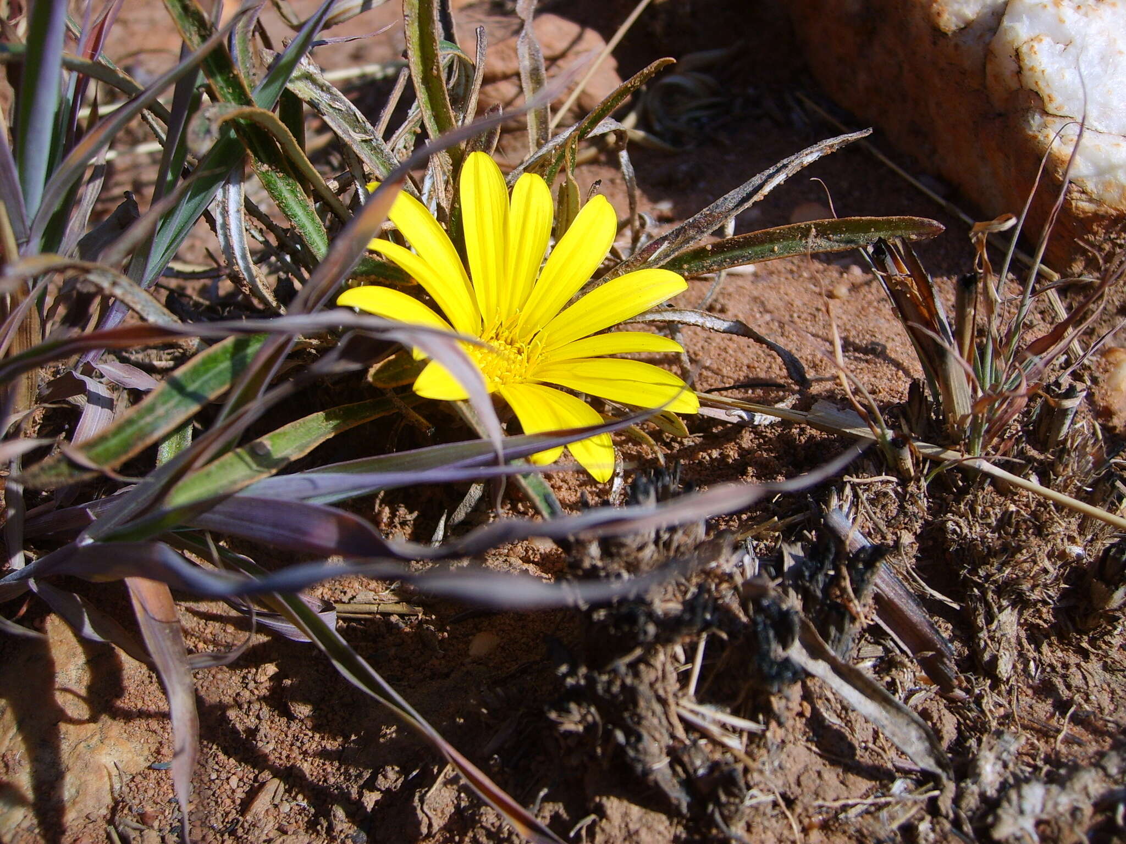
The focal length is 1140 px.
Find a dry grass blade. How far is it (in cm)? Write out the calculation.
Location: (927, 330)
Opposite edges: (888, 242), (965, 427)
Span in pixels = √((965 − 888)² + (427 − 242)²) = 200 px
Real span ≈ 2.8 cm
Distance = focal length × real span / span in pixels = 1140 × 2.8 / 200 = 16.0 cm
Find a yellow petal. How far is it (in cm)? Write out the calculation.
Location: (485, 231)
Opposite edges: (479, 152), (492, 321)
Span in pixels = √((492 − 479)² + (321 − 152)²) = 169 px
Real span ≈ 2.4 cm
Distance = focal length × real span / span in pixels = 1140 × 2.4 / 169 = 16.2 cm
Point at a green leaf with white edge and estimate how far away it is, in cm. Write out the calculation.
Location: (800, 242)
Opposite edges: (660, 265), (942, 224)
Span in pixels = √((942 − 660)² + (265 − 224)²) = 285 px
Real span ≈ 4.3 cm
Distance = focal length × real span / span in pixels = 1140 × 4.3 / 285 = 17.2 cm
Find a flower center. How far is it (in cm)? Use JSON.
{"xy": [504, 355], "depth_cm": 16.5}
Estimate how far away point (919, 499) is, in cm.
15.8
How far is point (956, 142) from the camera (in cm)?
21.0
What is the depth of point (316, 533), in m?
0.13
